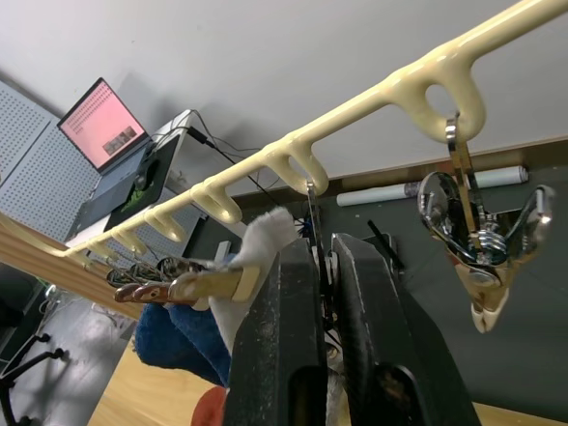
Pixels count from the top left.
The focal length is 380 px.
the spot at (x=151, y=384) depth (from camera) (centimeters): 53.8
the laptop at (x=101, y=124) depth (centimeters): 128.9
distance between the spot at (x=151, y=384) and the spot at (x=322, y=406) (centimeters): 55.6
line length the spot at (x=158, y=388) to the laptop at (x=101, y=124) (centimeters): 104.1
